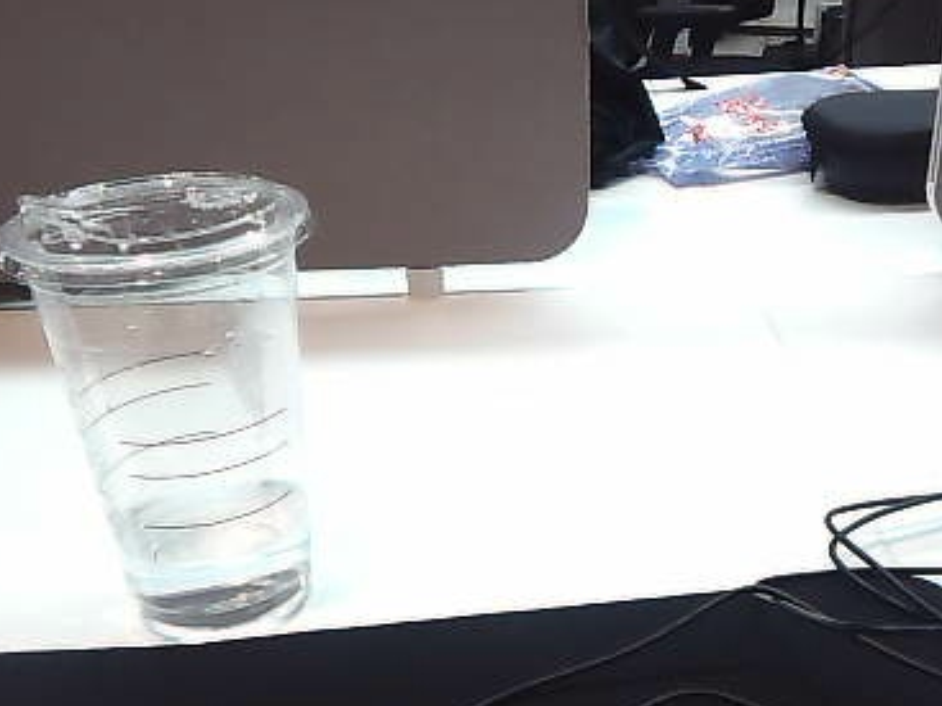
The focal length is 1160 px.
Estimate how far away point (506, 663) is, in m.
0.379
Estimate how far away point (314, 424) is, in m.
0.563
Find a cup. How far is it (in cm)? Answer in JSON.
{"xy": [162, 275], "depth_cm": 33.9}
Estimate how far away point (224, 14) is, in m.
0.638
